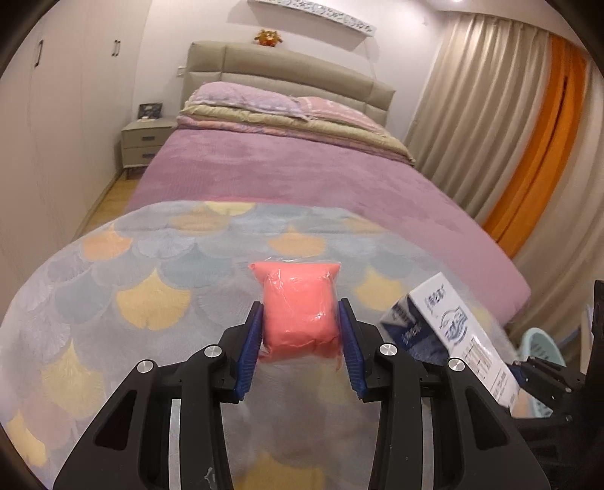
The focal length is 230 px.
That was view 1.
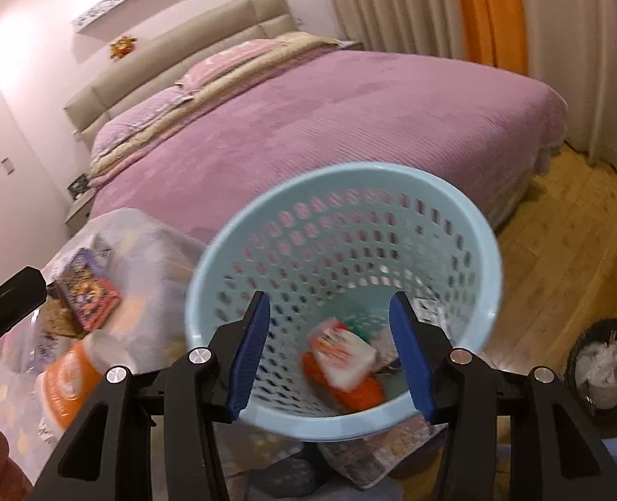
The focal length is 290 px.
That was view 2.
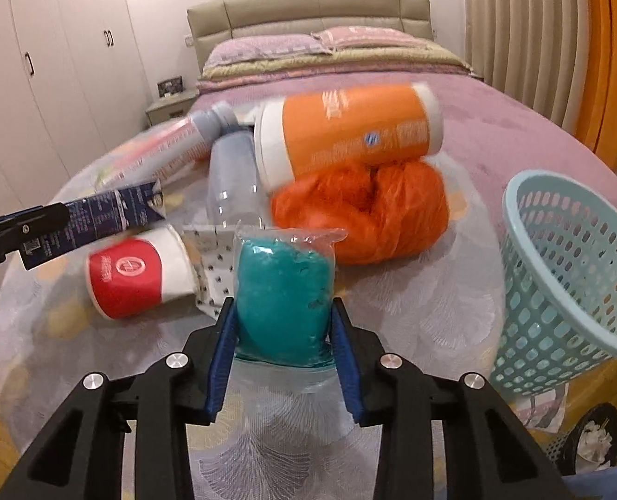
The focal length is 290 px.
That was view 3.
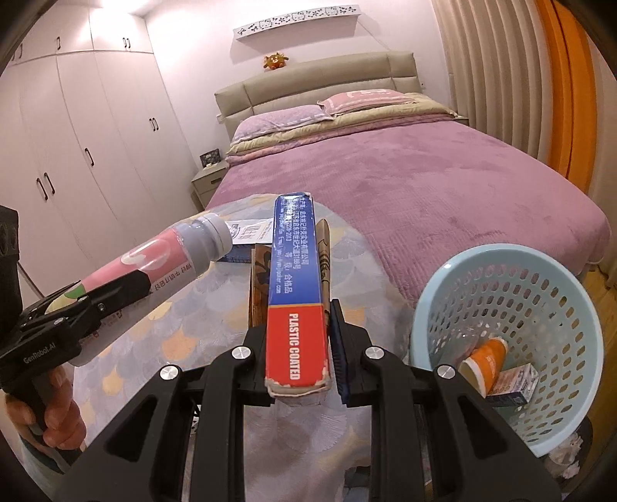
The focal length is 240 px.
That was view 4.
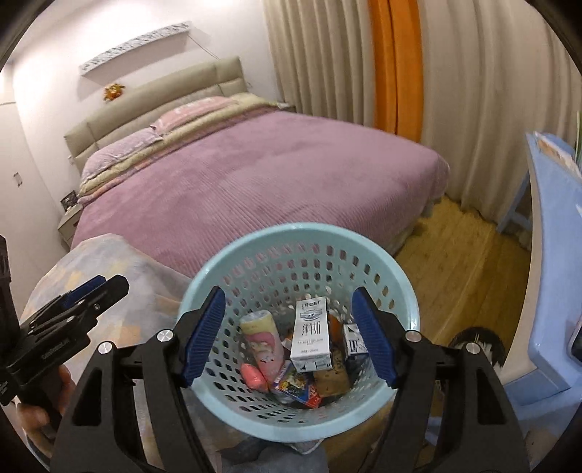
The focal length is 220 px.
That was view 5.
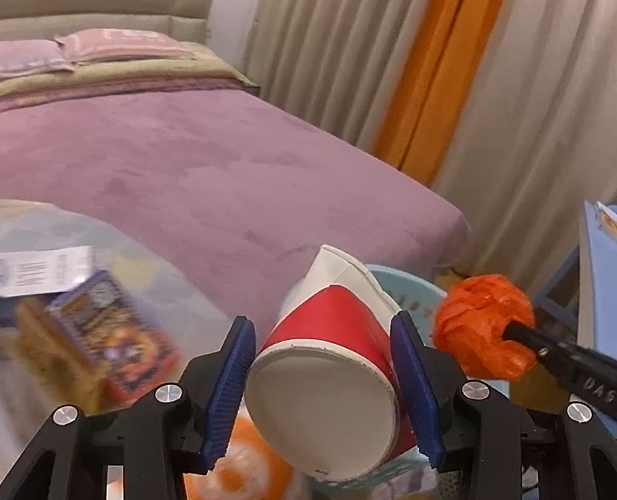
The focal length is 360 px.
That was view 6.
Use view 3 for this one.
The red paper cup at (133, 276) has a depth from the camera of 15.2 cm.
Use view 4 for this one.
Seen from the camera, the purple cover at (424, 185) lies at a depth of 72.7 cm.
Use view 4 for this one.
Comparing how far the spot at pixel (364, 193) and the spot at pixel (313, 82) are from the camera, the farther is the spot at pixel (313, 82).
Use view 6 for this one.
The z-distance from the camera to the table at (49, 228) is 31.5 cm.
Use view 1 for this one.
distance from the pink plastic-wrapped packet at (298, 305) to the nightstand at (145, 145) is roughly 193.1 cm
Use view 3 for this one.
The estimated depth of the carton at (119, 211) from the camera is 18.7 cm.
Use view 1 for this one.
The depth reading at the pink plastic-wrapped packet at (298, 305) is 11.3 cm.
